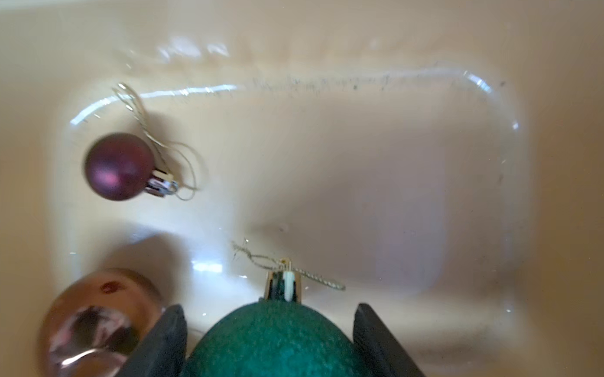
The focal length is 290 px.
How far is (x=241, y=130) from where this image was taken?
13.3cm

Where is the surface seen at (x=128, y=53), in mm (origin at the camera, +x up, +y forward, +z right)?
(54, 114, -75)

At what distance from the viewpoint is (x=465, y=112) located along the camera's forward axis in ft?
0.457

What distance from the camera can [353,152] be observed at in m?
0.139

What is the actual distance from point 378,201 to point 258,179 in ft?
0.189

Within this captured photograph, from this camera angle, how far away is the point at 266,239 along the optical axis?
14.2 centimetres

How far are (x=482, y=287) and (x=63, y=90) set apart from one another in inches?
8.29

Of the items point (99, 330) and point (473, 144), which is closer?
point (99, 330)

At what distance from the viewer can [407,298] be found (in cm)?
15.1

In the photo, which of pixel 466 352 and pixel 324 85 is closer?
pixel 324 85

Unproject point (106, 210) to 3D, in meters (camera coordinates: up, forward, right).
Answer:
(-0.010, 0.135, -0.096)

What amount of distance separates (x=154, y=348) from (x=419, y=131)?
128 mm

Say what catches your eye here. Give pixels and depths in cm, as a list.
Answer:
- dark red bauble (119, 165): 10.9 cm
- green bauble (277, 370): 6.6 cm
- copper bauble (88, 339): 10.7 cm

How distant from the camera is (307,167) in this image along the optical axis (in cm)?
13.8

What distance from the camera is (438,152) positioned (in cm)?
14.1

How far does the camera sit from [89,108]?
4.94 inches

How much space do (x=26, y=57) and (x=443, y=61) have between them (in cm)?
16.6

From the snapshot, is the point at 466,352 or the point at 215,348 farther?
the point at 466,352
